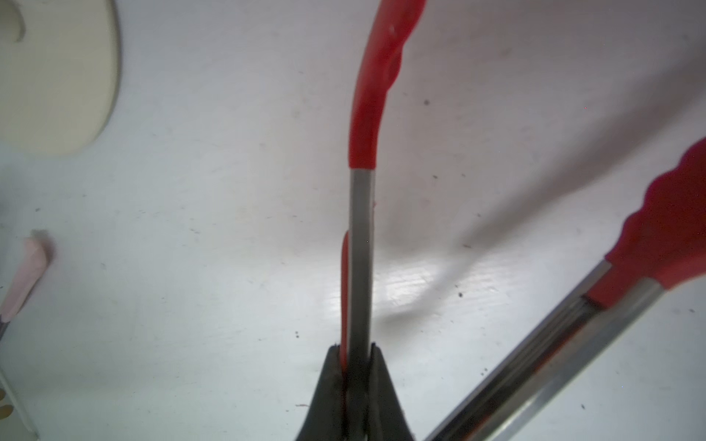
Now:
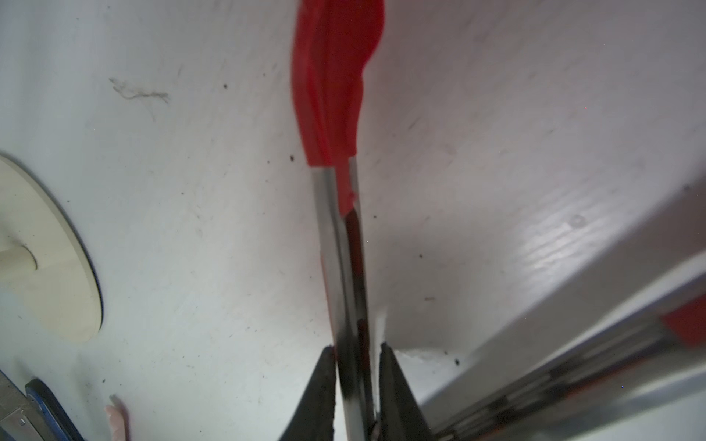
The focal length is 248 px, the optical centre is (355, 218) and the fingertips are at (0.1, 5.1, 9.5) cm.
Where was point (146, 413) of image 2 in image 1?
[89, 264]
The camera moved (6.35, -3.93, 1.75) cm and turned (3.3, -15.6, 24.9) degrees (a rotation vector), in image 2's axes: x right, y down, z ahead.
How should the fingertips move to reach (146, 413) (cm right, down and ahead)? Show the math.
Same point in image 1: (89, 264)
Lens distortion: small
With the camera's turn undone = (89, 264) rotated by (-3.3, 15.6, -24.9) degrees = (235, 345)
Shift in x = 235 - 146 = 89 px
Pixels from centre = 235 - 355 = -120 px
Depth = (focal length * move right - pixels from centre * move ahead) / shift = (248 * 6.35 - (-120) * 1.75) / 89 = (1574.8 - (-210)) / 89 = 1784.8 / 89 = 20.1 cm
Right of the camera ≈ -17.0 cm
Down from the camera ≈ 14.8 cm
From the fingertips = (right, down, depth) - fingertips = (-17.0, 14.8, 20.1) - (0.1, 5.1, 9.5) = (-17.1, 9.7, 10.6) cm
Would closing now pinch that exact spot? no
